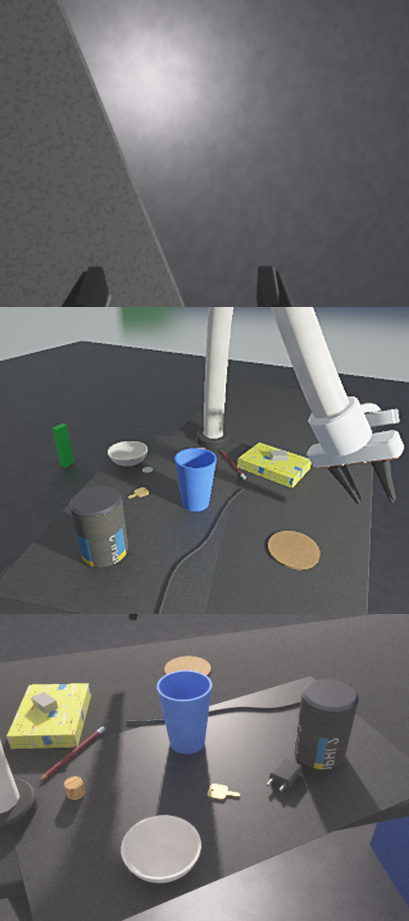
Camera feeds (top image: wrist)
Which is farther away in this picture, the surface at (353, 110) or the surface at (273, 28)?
the surface at (353, 110)
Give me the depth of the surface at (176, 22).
3.6 ft
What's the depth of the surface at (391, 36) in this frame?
5.0 ft
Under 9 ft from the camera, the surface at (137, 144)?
yes
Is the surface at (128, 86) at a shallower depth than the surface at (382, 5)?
yes
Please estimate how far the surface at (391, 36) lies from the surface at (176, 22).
3.2 ft
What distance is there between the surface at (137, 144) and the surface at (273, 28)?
2.0 ft
